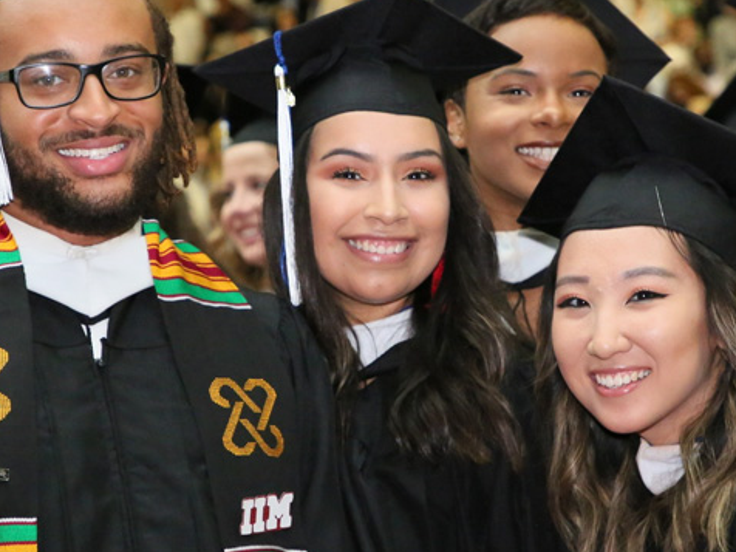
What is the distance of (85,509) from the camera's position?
8.61 feet

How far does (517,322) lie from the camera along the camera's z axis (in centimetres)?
337

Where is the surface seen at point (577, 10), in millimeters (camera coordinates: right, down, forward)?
(566, -719, 3864)

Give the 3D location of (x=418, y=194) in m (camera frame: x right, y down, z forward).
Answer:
(0.11, -0.18, 3.04)

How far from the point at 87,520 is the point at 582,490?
3.28 feet

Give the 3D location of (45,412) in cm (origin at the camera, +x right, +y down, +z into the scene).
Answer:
(-61, 26, 269)

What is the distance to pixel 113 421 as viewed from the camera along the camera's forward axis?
271 cm

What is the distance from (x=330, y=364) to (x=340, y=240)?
266 millimetres

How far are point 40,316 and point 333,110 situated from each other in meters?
0.78

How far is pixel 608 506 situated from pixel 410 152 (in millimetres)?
852

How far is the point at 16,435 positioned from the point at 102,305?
338mm

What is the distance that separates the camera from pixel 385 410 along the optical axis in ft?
9.87

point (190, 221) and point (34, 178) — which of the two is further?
point (190, 221)

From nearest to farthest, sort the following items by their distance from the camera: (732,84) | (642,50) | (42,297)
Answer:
(42,297), (642,50), (732,84)

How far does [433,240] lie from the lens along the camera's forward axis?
10.0ft

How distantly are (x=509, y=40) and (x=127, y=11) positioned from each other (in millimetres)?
1233

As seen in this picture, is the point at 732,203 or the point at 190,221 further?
the point at 190,221

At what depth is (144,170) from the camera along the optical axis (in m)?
2.90

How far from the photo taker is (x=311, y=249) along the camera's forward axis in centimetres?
309

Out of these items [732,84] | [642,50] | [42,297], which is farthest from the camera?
[732,84]

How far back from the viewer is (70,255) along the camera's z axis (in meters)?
2.86

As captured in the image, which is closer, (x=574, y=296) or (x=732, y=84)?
(x=574, y=296)

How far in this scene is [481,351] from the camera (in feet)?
10.2
